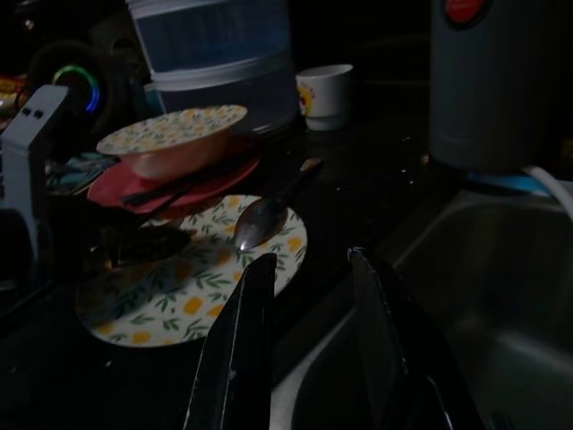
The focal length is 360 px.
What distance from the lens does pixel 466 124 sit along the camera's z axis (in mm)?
345

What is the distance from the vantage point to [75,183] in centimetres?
49.9

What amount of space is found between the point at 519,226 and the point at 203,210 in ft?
1.042

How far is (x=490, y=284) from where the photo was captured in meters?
0.380

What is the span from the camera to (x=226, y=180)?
41.7 centimetres

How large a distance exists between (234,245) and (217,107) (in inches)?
10.78

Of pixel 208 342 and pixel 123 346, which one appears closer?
pixel 208 342

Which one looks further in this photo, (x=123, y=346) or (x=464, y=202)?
(x=464, y=202)

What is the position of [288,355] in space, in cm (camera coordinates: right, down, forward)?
(0.4, 10.2, 24.6)

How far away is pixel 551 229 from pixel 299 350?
0.261 m

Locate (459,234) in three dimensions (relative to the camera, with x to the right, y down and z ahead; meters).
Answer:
(0.184, 0.028, 0.372)

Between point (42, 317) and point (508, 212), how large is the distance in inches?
16.64

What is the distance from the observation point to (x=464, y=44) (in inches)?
12.27

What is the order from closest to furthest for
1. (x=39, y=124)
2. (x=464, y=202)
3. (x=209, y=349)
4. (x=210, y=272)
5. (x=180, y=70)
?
(x=209, y=349) < (x=39, y=124) < (x=210, y=272) < (x=464, y=202) < (x=180, y=70)

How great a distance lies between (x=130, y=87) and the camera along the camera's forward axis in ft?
2.015

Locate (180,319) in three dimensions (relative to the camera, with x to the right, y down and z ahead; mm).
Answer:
(-73, 80, 255)

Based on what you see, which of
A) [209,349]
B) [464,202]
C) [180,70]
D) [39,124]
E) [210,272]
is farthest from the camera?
[180,70]

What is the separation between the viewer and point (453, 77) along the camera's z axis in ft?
1.090

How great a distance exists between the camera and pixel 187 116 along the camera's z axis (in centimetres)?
53.7

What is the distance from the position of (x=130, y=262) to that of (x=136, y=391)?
0.384ft

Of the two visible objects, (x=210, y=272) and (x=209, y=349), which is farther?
(x=210, y=272)

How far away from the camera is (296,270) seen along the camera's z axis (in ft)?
0.900
